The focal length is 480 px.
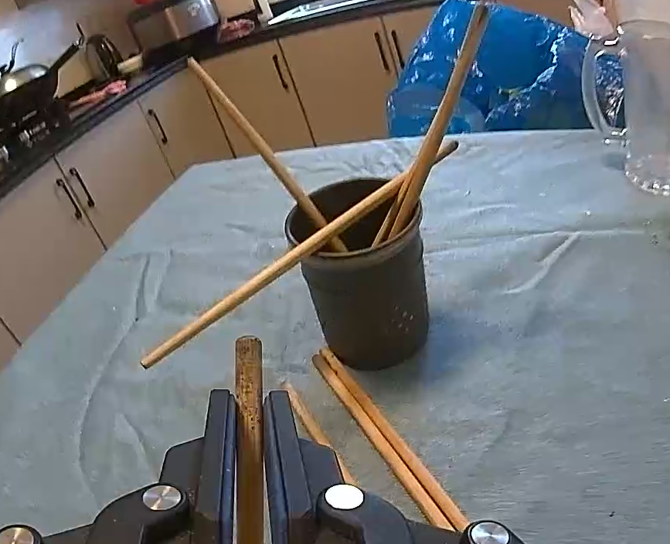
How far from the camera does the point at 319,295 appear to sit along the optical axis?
0.922 ft

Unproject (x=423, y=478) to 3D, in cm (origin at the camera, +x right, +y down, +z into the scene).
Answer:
(5.1, 10.8, 23.3)

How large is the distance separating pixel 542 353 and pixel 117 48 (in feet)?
7.07

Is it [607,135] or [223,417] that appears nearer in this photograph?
[223,417]

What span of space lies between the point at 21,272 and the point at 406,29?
1.28m

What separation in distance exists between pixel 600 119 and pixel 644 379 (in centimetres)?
28.1

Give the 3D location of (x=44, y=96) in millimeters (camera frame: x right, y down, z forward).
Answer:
(-858, -552, 1176)

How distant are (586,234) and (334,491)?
13.93 inches

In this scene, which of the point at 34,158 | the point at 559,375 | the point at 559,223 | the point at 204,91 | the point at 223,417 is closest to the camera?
the point at 223,417

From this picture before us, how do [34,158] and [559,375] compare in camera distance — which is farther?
[34,158]

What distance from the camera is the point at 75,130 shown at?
1.11 m

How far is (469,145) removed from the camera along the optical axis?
1.714 ft

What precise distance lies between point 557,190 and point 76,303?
50.8 centimetres

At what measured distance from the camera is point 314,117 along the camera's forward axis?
1602mm

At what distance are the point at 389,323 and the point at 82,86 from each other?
74.52 inches

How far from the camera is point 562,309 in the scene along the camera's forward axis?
11.98 inches

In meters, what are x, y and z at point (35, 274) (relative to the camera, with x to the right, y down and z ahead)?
(-0.737, 0.004, 1.010)

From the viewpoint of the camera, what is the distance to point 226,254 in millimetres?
466

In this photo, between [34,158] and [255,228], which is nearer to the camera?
[255,228]

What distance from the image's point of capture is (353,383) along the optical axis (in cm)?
29.5

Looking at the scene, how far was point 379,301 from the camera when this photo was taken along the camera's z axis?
0.887 ft

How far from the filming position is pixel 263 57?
1.50 metres

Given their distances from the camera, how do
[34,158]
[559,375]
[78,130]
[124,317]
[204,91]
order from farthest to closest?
1. [204,91]
2. [78,130]
3. [34,158]
4. [124,317]
5. [559,375]
